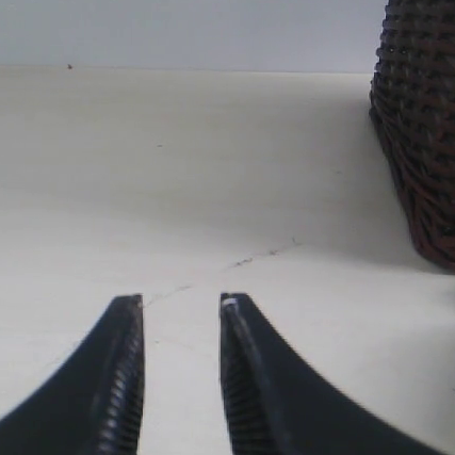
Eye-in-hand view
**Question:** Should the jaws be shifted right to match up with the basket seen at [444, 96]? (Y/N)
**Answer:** Y.

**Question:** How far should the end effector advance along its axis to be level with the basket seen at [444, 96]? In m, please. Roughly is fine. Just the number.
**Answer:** 0.25

